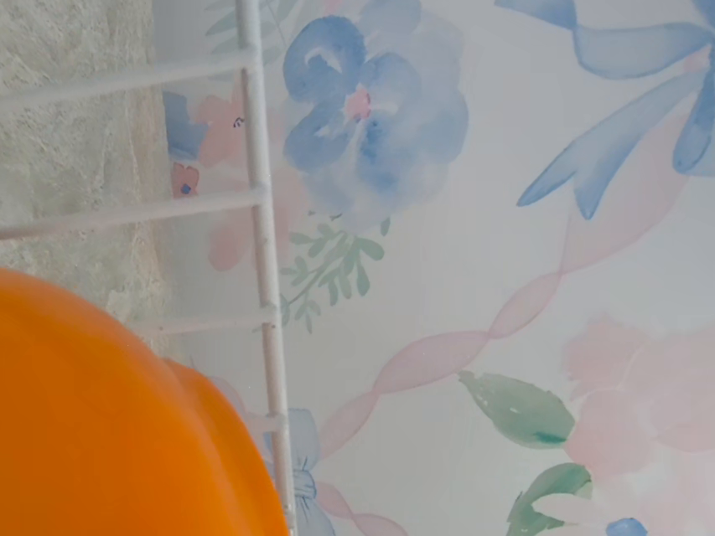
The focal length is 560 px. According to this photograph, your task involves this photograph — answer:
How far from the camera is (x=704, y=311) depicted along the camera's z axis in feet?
1.644

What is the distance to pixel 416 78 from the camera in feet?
1.595

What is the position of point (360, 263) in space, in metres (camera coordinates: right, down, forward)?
(-0.001, -0.002, 0.499)

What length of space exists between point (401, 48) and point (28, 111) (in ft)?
1.038

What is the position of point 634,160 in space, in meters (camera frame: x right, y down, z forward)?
(0.178, -0.062, 0.492)

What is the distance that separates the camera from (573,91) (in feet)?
1.599

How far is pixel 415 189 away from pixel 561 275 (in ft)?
0.401

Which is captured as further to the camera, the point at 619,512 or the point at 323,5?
the point at 619,512

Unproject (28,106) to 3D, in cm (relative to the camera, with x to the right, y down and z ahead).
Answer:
(-13.8, -6.7, 22.5)

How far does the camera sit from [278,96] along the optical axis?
48.7 cm

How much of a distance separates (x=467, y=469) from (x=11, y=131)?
0.437 meters

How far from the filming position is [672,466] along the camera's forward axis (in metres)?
0.512

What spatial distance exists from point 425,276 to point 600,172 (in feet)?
0.422

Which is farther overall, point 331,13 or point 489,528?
point 489,528

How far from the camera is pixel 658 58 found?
19.14 inches

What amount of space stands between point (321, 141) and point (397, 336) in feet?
0.531

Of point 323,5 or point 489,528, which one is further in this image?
point 489,528

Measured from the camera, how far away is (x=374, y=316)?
504 mm

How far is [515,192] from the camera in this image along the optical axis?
0.494m

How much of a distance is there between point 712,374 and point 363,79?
324 mm

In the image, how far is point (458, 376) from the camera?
50.7cm
